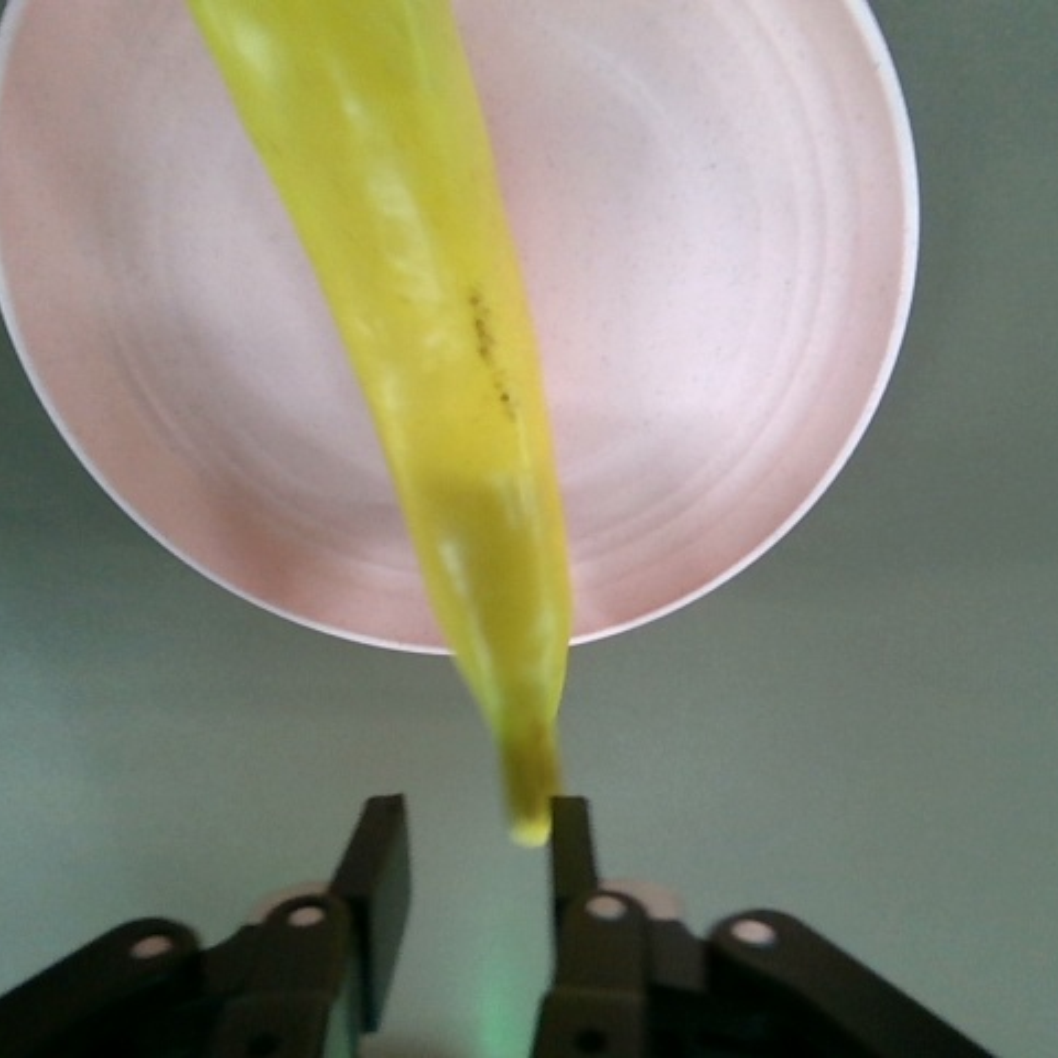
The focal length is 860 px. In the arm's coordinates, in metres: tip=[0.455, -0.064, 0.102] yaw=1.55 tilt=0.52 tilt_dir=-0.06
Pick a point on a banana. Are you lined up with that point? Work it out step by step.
Banana: at (353, 93)
Spot straight below the gripper: (481, 755)
Gap right in the picture: about -0.019 m
Gap up in the picture: about 0.121 m
Picture right, in the arm's axes = (cos(yaw), sin(yaw)) = (cos(1.55), sin(1.55)) = (0.021, 1.000)
Picture up, in the arm's axes = (-sin(yaw), cos(yaw)) = (-1.000, 0.021)
Move = gap right * picture right + gap up * picture up = -0.019 * (0.021, 1.000) + 0.121 * (-1.000, 0.021) = (-0.121, -0.016) m
New position = tip + move = (0.455, -0.064) + (-0.121, -0.016) = (0.334, -0.080) m
Length of the move = sqrt((-0.121)^2 + (-0.016)^2) = 0.122 m
Lined up (within 0.02 m)? 0.122 >= 0.02, so no
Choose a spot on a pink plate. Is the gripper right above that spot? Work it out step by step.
Pink plate: at (710, 186)
Spot straight below the gripper: (481, 755)
Gap right in the picture: about 0.050 m
Gap up in the picture: about 0.096 m
Picture right, in the arm's axes = (cos(yaw), sin(yaw)) = (cos(1.55), sin(1.55)) = (0.021, 1.000)
Picture up, in the arm's axes = (-sin(yaw), cos(yaw)) = (-1.000, 0.021)
Move = gap right * picture right + gap up * picture up = 0.050 * (0.021, 1.000) + 0.096 * (-1.000, 0.021) = (-0.095, 0.052) m
New position = tip + move = (0.455, -0.064) + (-0.095, 0.052) = (0.360, -0.012) m
Length of the move = sqrt((-0.095)^2 + 0.052^2) = 0.108 m
Lined up (within 0.02 m)? 0.108 >= 0.02, so no
